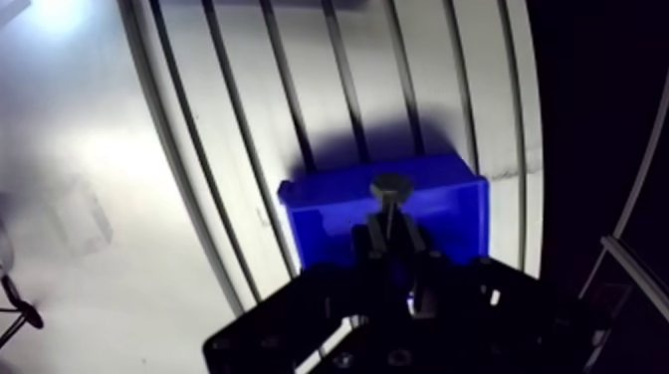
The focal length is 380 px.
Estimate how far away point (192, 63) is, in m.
0.317
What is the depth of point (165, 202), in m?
0.365
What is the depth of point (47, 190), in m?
0.371
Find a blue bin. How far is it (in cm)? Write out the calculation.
Pixel: (329, 200)
Edges: (287, 213), (487, 207)
Span in the image = √((487 − 287)² + (213 − 207)²) = 200 px
Real span ≈ 16.6 cm
Distance from the camera = focal length × real span / span in the image = 380 × 16.6 / 200 = 31.5 cm
